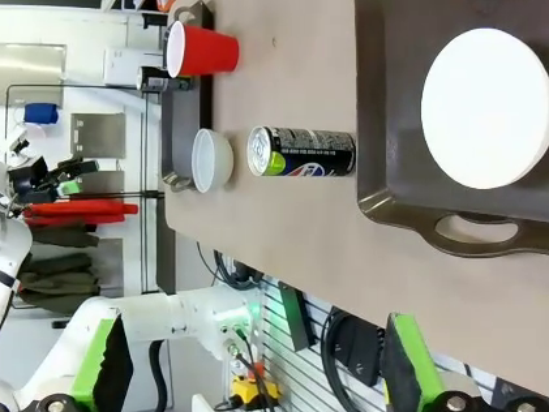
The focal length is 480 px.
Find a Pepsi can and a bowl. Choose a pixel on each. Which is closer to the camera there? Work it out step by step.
Pepsi can: pixel (305, 151), depth: about 49.4 cm
Bowl: pixel (489, 107), depth: about 27.9 cm
Compare the depths: 27.9 < 49.4
Answer: bowl
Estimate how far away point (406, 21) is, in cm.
43.9
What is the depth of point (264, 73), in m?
0.730
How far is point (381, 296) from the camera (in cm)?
49.5
